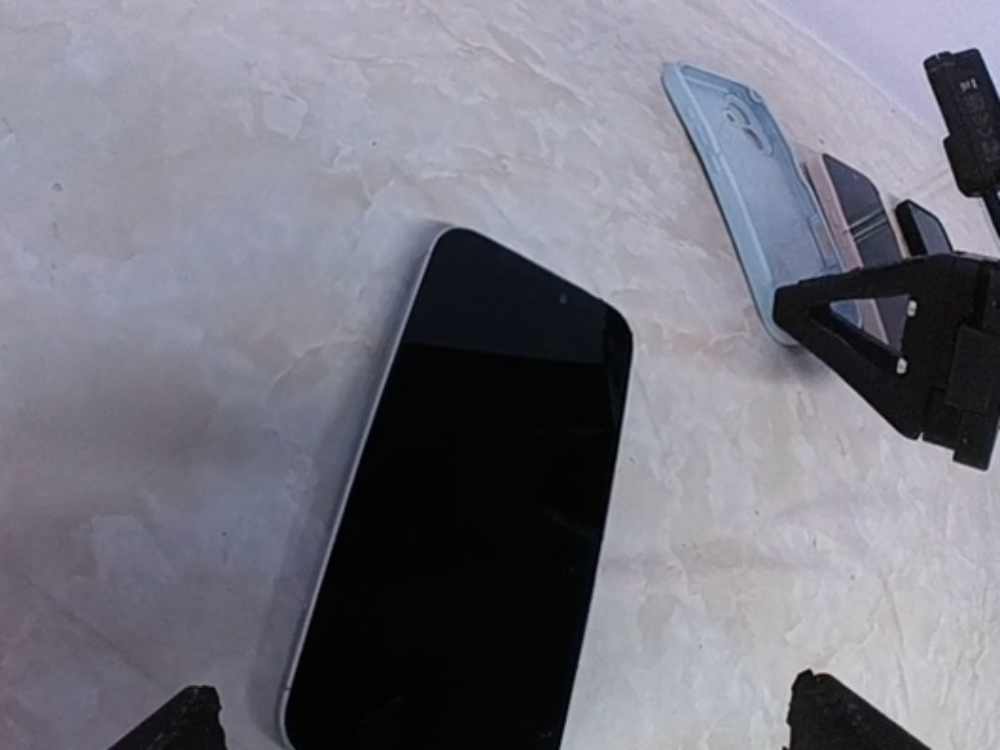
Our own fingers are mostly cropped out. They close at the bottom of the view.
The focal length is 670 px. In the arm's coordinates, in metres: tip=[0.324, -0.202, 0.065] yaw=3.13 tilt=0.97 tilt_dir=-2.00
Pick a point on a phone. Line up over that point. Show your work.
Phone: pixel (468, 508)
Going straight down, the gripper lands at: (386, 707)
Gap right in the image ≈ 0.019 m
Gap up in the image ≈ 0.048 m
Image right, in the arm's axes = (cos(yaw), sin(yaw)) = (cos(3.13), sin(3.13)) = (-1.000, 0.012)
Image up, in the arm's axes = (-sin(yaw), cos(yaw)) = (-0.012, -1.000)
Move = gap right * image right + gap up * image up = 0.019 * (-1.000, 0.012) + 0.048 * (-0.012, -1.000) = (-0.020, -0.048) m
Target = tip + move = (0.324, -0.202) + (-0.020, -0.048) = (0.304, -0.250) m
Length of the move = sqrt((-0.020)^2 + (-0.048)^2) = 0.052 m
Lined up before moving (within 0.02 m)? 0.052 >= 0.02, so no
